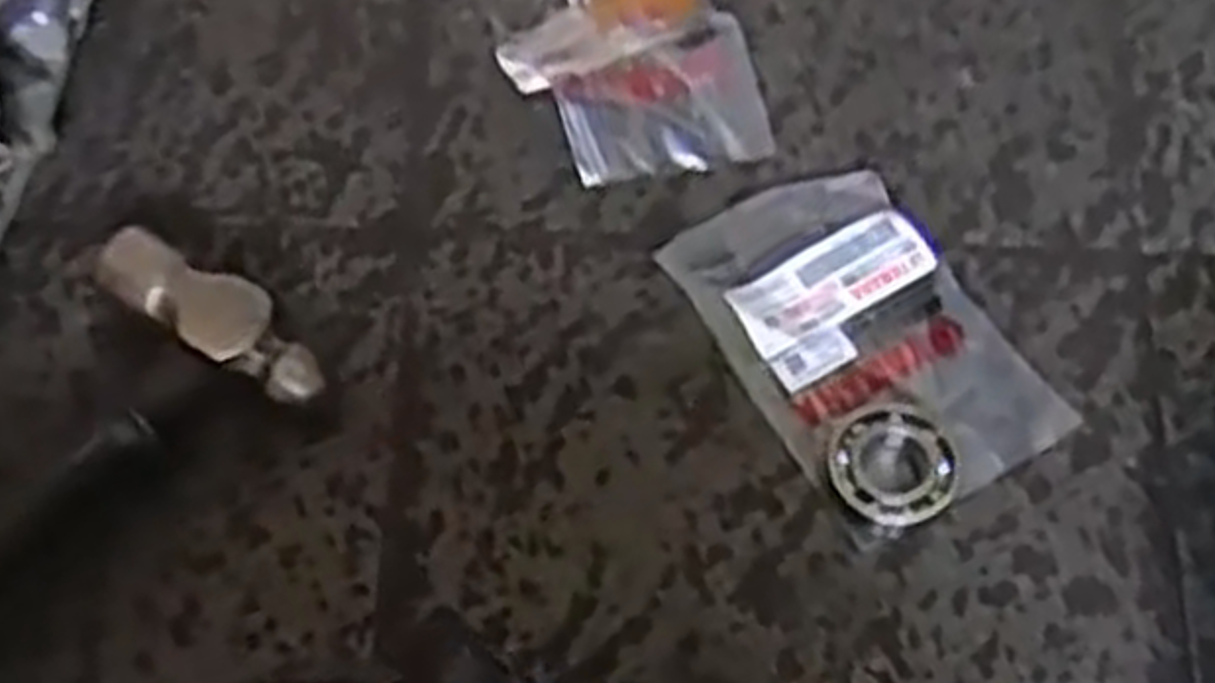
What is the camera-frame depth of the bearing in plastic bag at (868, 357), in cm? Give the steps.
Edge pixels: (748, 196), (978, 493)
Real span parallel to the image plane ≈ 15.1 cm
Span in pixels = sqrt((978 - 748)^2 + (493 - 196)^2) = 376 px
Focal length ≈ 1510 px
Depth = focal length * real span / span in pixels = 1510 * 15.1 / 376 = 60.6 cm
